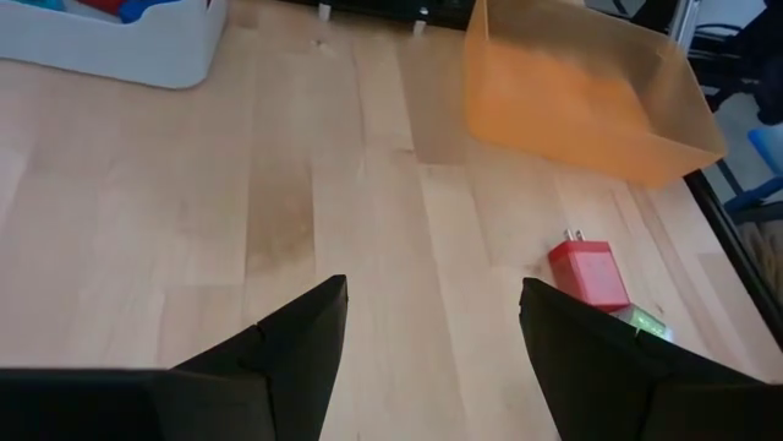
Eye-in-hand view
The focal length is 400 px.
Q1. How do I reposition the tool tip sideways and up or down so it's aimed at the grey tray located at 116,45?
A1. Left 21.2 cm, up 8.0 cm

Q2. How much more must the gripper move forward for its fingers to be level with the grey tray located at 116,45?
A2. Approximately 21.2 cm

